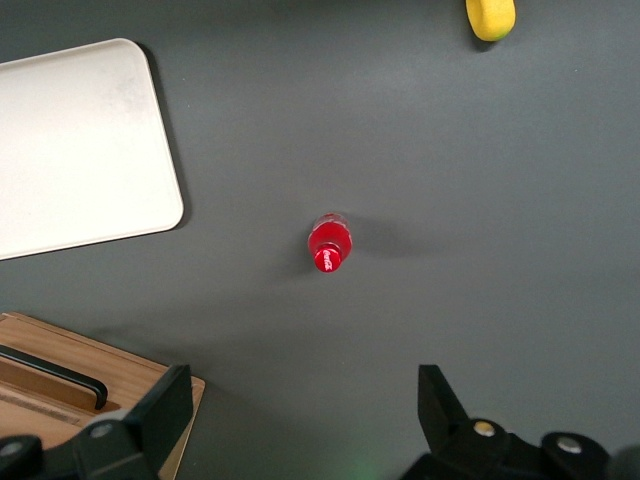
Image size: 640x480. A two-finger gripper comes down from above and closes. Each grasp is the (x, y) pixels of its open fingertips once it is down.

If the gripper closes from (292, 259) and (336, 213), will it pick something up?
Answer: No

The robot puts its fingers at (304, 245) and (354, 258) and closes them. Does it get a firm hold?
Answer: Yes

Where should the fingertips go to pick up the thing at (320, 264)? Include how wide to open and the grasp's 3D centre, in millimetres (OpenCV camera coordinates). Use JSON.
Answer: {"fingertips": [[304, 271], [351, 228]], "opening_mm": 70, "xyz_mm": [3, 10, 418]}

